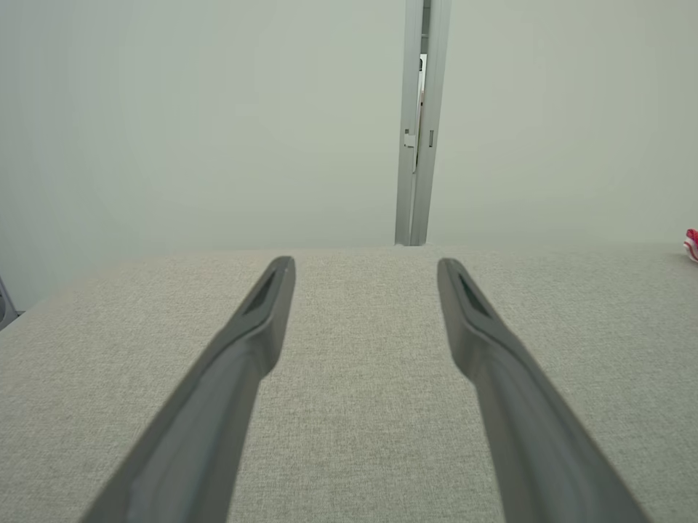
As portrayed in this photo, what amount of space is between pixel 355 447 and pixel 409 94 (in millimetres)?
668

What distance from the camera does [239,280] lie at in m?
0.435

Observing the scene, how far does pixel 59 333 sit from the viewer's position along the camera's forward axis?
0.355m

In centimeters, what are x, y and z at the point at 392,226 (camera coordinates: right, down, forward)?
(10.5, -8.4, 83.4)

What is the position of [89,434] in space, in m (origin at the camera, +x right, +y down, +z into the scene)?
(-0.185, 0.124, 0.249)

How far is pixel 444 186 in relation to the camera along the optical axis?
2.601ft

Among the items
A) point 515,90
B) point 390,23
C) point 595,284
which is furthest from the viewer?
point 515,90

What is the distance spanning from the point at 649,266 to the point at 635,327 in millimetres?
183

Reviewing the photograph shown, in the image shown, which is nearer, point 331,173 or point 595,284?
point 595,284

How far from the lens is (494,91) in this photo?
702mm

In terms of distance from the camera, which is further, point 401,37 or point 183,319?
point 401,37

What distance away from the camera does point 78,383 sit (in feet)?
0.957

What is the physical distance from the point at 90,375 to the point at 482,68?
783mm

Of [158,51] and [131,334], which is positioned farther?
[158,51]

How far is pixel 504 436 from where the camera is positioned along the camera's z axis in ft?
0.218

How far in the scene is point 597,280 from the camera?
422mm

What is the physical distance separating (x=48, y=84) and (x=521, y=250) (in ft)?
3.035

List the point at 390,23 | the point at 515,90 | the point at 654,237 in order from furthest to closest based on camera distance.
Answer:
the point at 654,237 → the point at 515,90 → the point at 390,23

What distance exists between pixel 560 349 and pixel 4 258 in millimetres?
1164

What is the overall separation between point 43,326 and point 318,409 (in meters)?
0.324

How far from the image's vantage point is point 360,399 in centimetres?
27.2

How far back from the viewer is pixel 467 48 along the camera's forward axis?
2.182 feet

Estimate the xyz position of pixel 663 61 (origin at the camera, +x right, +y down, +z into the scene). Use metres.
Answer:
(0.650, -0.413, 0.679)
